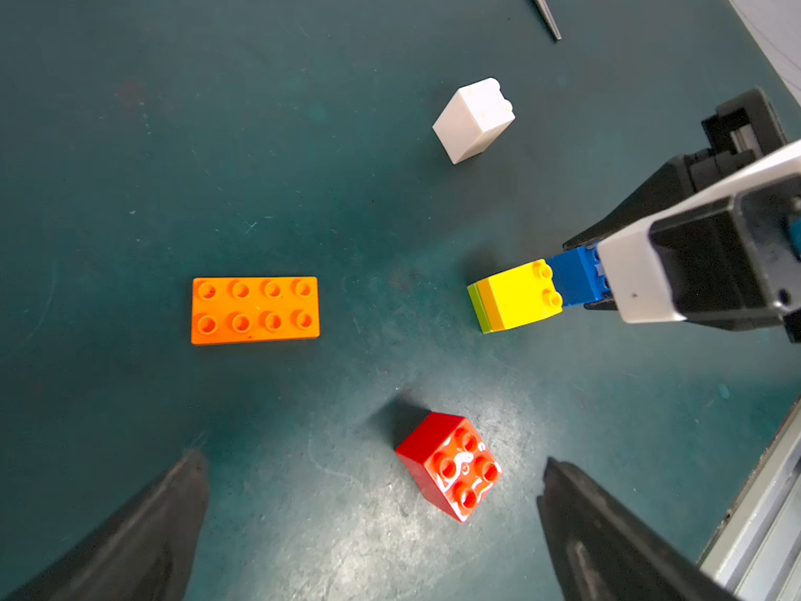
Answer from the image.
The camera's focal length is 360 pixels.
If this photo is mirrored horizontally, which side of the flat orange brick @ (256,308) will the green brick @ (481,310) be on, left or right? left
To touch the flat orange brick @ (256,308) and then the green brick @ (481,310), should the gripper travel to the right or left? right
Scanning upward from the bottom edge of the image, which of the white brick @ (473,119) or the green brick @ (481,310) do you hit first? the green brick
